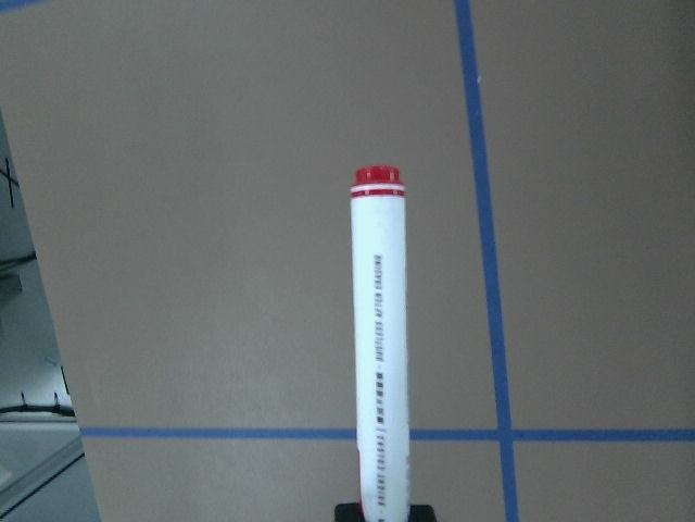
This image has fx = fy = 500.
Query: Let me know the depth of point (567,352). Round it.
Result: 37 cm.
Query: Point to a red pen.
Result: (380,327)
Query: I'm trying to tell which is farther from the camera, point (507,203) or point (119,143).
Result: Point (119,143).
